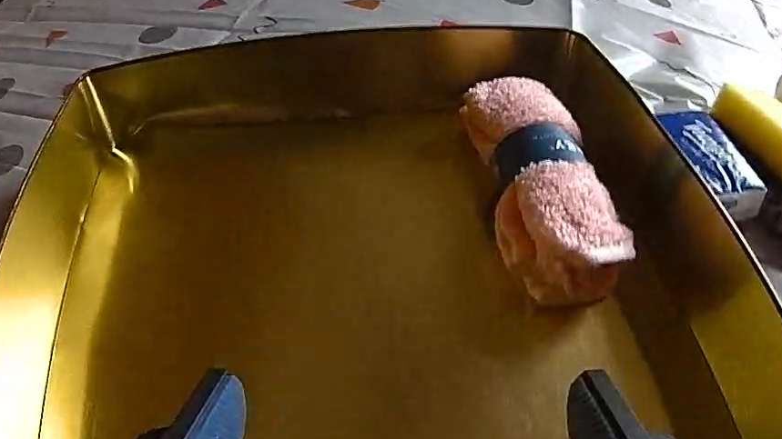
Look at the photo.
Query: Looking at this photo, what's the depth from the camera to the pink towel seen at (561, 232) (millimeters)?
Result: 205 mm.
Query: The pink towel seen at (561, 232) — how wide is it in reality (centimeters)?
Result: 4.6 cm.
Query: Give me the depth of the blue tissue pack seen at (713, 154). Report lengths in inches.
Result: 10.4 in.
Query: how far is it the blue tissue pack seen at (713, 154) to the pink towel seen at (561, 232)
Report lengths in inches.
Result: 5.0 in.
